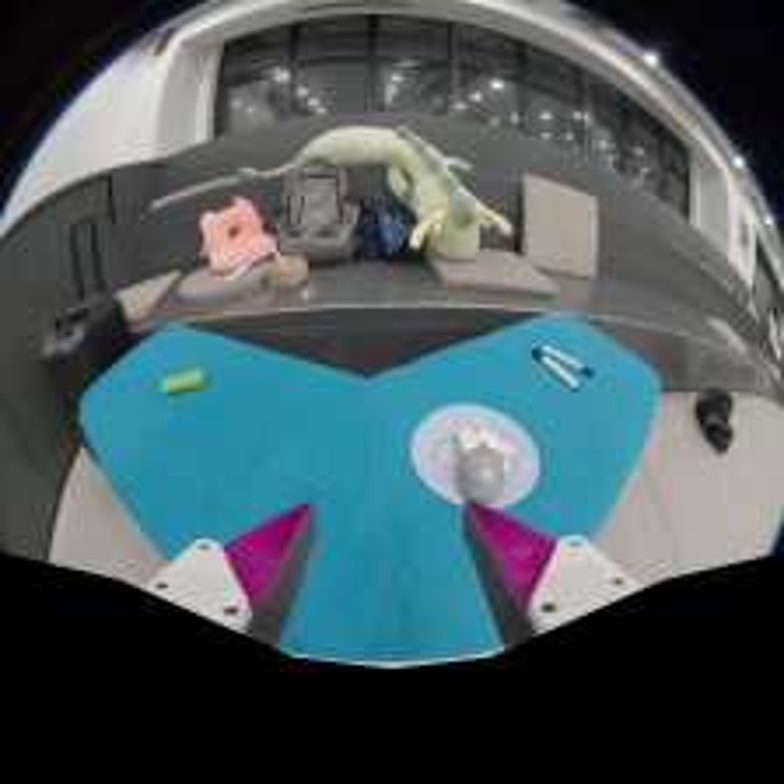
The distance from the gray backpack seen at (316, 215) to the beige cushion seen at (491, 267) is 69.8 cm.
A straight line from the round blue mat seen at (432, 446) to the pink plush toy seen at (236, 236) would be 119.4 cm long.
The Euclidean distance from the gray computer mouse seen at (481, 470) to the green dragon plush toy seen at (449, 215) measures 89.0 cm.
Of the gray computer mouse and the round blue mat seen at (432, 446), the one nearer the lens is the gray computer mouse.
